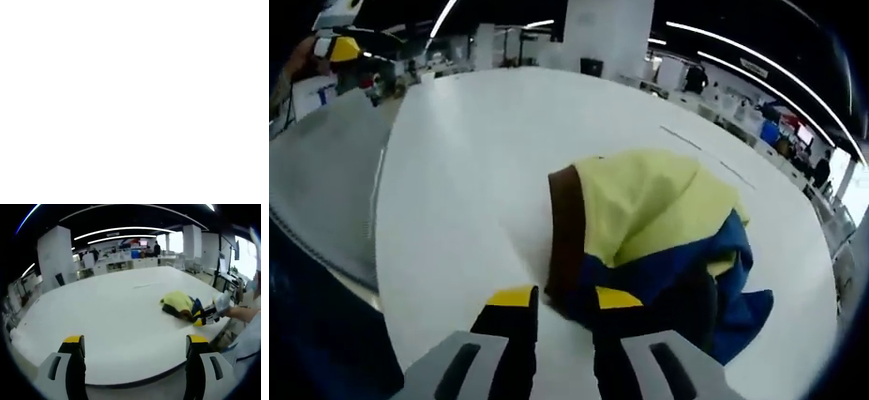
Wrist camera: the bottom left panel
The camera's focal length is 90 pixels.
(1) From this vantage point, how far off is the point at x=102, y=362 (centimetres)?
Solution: Approximately 22 centimetres
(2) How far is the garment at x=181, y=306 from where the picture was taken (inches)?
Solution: Approximately 13 inches
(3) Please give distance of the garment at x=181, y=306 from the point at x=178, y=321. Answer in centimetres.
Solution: Approximately 7 centimetres
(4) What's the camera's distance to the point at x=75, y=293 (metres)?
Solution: Approximately 0.67 metres
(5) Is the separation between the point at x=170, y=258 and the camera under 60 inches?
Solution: No
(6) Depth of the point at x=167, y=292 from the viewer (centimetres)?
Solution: Approximately 56 centimetres
